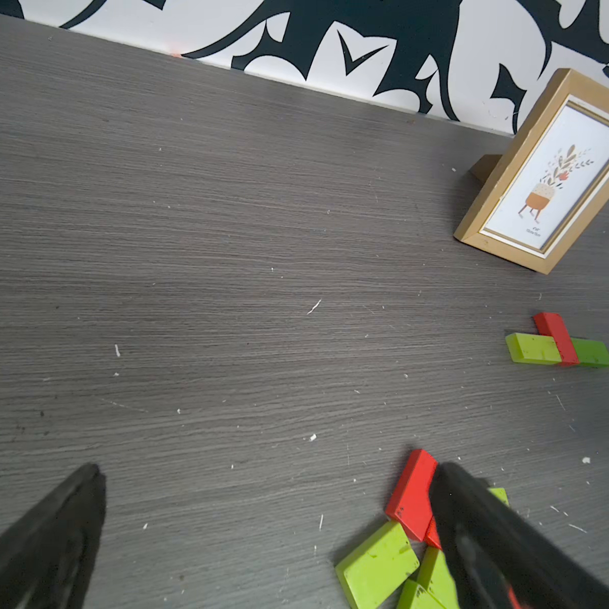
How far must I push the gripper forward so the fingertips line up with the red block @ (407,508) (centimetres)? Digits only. 10.8
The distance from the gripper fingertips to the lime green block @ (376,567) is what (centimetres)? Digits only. 22.4
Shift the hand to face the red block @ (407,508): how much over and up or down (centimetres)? right by 11.6 and down by 18.1
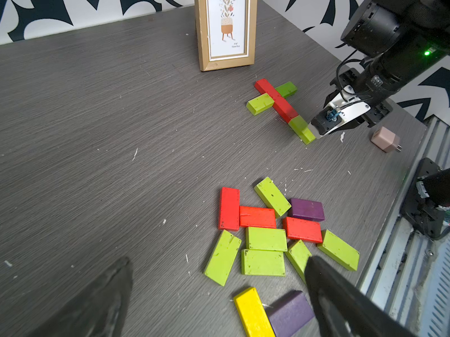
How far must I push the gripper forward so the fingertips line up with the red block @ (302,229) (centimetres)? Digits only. 15.4
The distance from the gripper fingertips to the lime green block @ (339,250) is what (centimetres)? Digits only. 28.3
